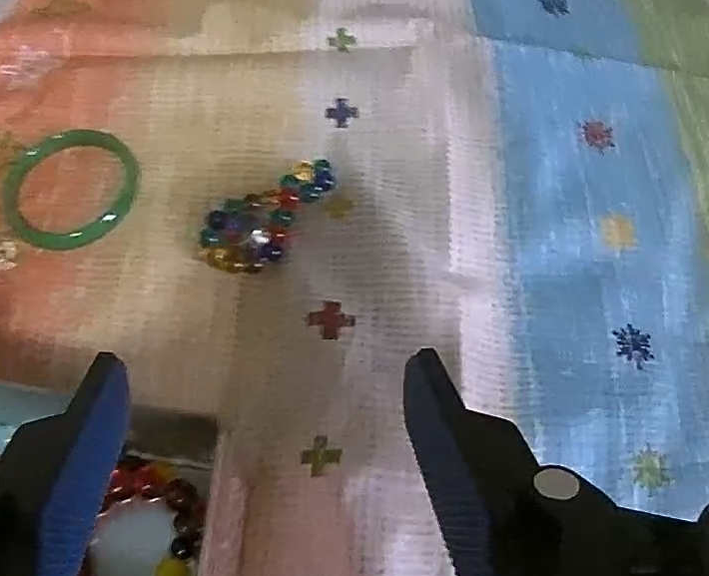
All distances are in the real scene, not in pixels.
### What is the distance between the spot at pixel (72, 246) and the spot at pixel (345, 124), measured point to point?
Roughly 14.5 cm.

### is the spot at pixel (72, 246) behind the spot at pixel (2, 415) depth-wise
Yes.

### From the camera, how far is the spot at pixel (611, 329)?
Roughly 25.7 cm.

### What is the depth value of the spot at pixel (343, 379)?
Roughly 23.6 cm.

